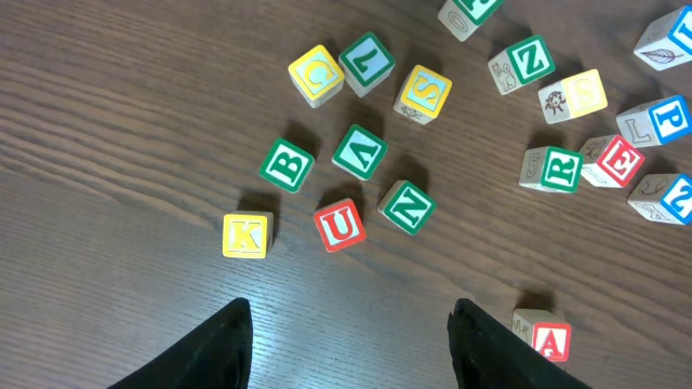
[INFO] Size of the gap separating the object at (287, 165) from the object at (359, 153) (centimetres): 1.2
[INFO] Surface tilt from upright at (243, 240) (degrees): 89
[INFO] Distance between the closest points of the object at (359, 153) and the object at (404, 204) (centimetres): 1.7
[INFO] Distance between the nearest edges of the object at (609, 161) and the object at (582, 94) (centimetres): 2.1
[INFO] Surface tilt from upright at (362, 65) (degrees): 90
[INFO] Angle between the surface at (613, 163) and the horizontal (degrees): 0
